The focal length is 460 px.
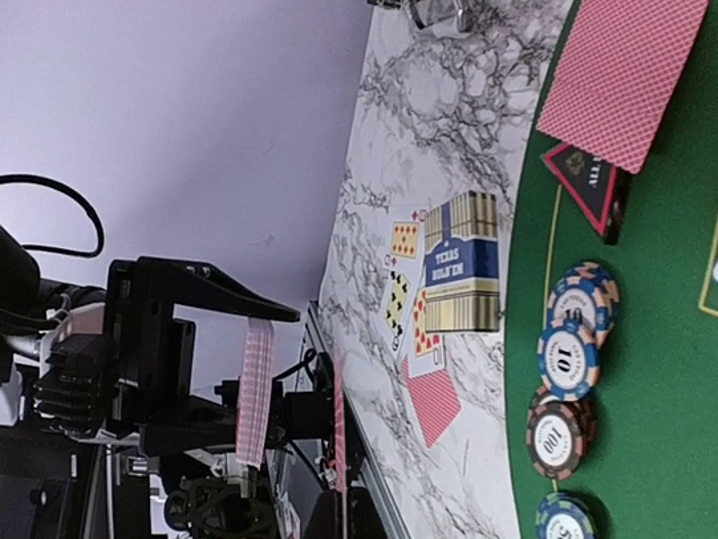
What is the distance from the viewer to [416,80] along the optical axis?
0.411m

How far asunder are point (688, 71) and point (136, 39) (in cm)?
59.2

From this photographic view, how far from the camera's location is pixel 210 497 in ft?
8.169

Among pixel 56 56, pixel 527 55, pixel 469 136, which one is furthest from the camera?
pixel 56 56

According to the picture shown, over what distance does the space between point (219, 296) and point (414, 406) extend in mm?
219

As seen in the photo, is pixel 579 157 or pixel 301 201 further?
pixel 301 201

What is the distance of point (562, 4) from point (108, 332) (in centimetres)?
31.9

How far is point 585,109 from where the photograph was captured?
200 mm

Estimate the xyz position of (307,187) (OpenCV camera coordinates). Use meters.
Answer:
(-0.075, -0.118, 0.655)

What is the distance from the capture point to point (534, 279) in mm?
248

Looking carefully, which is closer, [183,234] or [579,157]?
[579,157]

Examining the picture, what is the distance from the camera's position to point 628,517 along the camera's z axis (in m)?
0.161

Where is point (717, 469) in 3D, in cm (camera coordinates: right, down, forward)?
(13.8, 7.5, 12.6)

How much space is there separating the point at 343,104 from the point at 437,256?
0.370 metres

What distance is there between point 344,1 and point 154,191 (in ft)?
1.224

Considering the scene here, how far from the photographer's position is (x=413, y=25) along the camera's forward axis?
1.378ft

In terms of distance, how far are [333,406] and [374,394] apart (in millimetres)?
109

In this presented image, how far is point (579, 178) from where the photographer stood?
0.670 ft

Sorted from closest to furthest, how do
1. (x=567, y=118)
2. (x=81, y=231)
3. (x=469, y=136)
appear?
1. (x=567, y=118)
2. (x=469, y=136)
3. (x=81, y=231)

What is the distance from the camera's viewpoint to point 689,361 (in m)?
0.149

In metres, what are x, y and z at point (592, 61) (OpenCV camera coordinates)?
(0.120, -0.105, 0.196)

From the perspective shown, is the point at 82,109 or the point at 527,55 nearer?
the point at 527,55

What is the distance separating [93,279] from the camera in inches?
24.73
